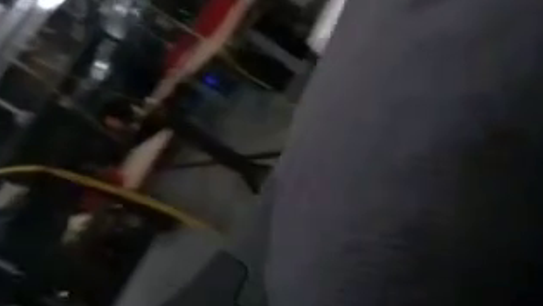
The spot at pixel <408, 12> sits 8cm from the camera.
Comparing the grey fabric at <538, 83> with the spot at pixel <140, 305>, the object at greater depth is the spot at pixel <140, 305>.
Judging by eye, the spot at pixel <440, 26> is 8cm from the camera.
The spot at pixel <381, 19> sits 9cm from the camera.
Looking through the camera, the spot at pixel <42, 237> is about 112cm away.
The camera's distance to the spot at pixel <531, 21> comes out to 7cm.
